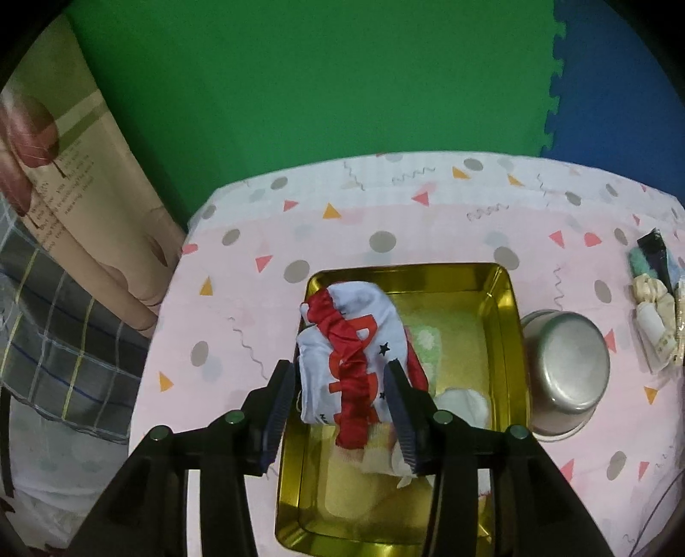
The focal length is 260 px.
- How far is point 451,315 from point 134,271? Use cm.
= 45.8
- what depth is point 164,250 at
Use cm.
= 46.2
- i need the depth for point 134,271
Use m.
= 0.336
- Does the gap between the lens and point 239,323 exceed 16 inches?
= Nope.
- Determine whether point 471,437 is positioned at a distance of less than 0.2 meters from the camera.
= Yep.
